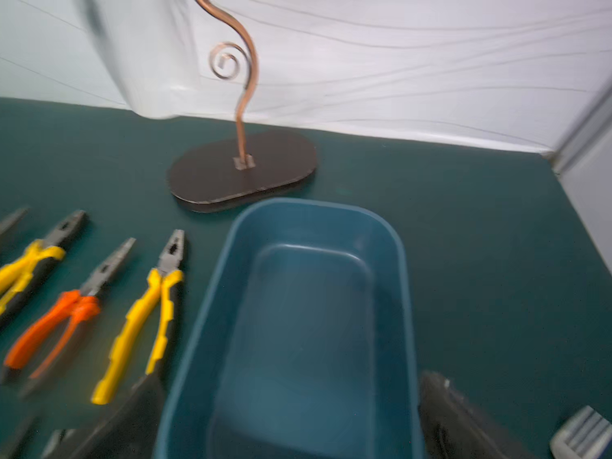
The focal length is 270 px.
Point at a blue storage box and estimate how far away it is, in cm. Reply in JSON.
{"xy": [306, 202], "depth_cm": 30.5}
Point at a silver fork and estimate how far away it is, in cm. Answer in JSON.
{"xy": [582, 439], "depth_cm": 22.7}
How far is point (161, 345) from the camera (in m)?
0.263
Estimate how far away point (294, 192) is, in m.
0.401
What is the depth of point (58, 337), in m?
0.282
